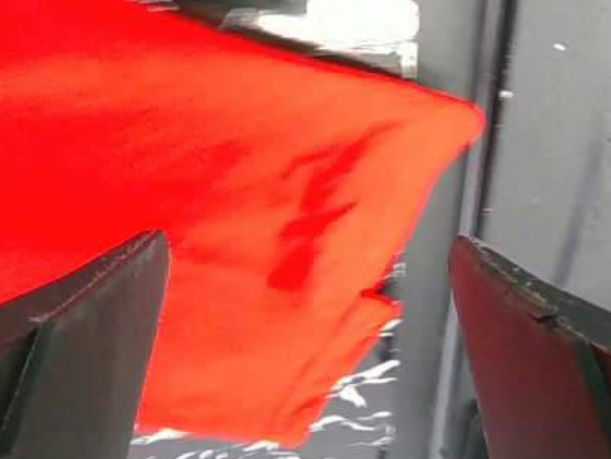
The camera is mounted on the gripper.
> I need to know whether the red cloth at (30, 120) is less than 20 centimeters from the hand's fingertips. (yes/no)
yes
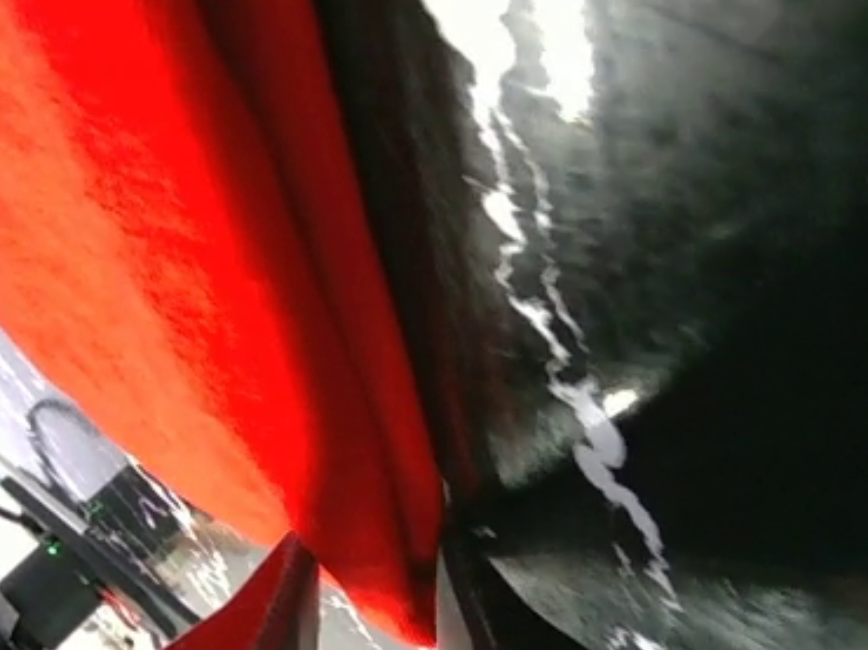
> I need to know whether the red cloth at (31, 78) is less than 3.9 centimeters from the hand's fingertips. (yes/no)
no
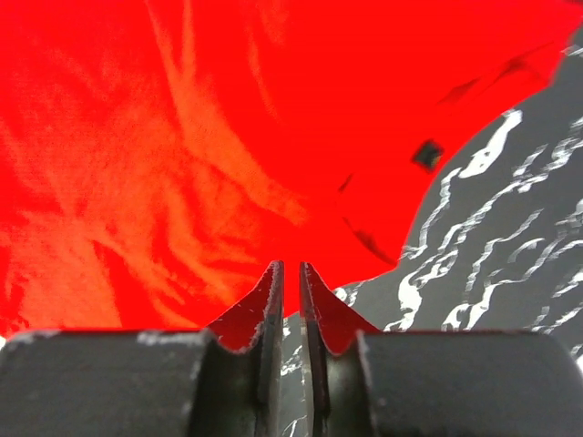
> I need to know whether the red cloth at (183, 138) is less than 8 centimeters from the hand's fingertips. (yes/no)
no
